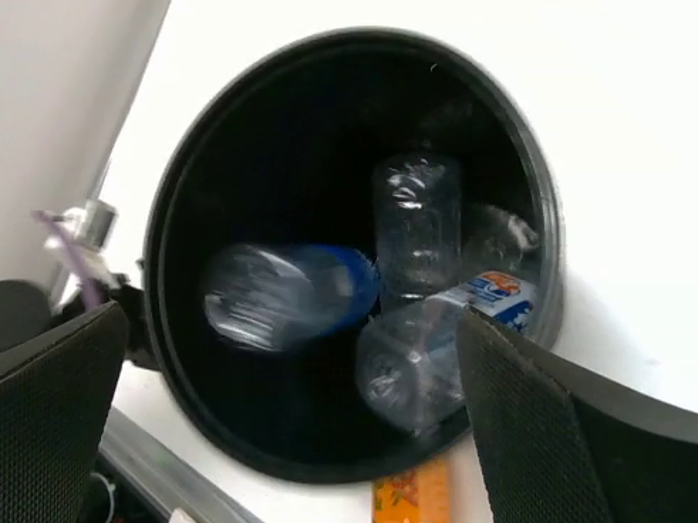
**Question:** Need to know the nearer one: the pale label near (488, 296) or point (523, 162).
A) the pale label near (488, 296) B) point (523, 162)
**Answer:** B) point (523, 162)

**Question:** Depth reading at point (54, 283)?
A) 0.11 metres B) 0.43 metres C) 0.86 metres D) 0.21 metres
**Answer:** C) 0.86 metres

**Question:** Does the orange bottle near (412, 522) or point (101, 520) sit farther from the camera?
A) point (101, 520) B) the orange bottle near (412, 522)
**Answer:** A) point (101, 520)

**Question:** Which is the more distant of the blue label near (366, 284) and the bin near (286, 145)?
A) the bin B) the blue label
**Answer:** B) the blue label

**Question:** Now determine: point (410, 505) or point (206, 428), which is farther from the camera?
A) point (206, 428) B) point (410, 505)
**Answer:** B) point (410, 505)

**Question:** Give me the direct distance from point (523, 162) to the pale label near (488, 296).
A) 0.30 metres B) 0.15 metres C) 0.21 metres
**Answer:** B) 0.15 metres

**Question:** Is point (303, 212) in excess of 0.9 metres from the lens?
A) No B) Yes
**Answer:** A) No

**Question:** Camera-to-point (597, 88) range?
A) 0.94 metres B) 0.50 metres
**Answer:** B) 0.50 metres

